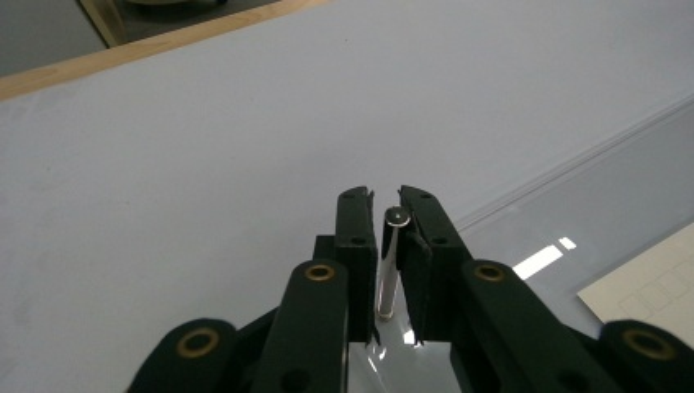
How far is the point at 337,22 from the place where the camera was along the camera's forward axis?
26.7 centimetres

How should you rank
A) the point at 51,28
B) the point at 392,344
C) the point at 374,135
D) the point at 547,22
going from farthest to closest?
the point at 51,28 → the point at 547,22 → the point at 374,135 → the point at 392,344

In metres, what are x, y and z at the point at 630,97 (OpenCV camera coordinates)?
(0.166, -0.058, 0.206)

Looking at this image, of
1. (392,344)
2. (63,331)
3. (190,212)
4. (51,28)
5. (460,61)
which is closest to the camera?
(392,344)

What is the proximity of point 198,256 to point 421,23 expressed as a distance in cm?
22.2

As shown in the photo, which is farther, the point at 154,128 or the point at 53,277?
the point at 154,128

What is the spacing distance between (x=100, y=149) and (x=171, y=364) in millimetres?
190

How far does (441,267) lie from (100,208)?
0.563ft

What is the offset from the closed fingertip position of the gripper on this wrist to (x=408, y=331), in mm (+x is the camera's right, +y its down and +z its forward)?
(11, 38, 5)

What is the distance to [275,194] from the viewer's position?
174mm

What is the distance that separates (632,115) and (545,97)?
0.150 feet

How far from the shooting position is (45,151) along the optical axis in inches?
7.76

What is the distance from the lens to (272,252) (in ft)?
0.509

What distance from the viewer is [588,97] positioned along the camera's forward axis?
0.681 ft

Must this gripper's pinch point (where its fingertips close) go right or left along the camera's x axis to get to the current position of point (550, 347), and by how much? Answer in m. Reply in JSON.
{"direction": "right", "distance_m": 0.019}

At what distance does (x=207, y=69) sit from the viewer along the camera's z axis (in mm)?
237

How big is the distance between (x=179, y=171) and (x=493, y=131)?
0.169 meters

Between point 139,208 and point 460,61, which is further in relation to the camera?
point 460,61

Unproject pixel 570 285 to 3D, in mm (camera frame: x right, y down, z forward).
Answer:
(90, 36, 142)

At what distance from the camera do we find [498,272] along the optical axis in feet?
0.224

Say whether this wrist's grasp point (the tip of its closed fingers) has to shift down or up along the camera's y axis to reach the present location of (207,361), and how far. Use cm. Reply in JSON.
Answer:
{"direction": "down", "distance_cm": 1.7}

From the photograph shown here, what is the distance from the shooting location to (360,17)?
0.886 feet

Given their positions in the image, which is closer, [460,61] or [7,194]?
[7,194]

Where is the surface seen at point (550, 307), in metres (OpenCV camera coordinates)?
(0.079, 0.043, 0.137)

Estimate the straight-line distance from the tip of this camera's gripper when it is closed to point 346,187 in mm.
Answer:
64

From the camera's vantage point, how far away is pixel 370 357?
113 millimetres

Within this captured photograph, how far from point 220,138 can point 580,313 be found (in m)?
0.189
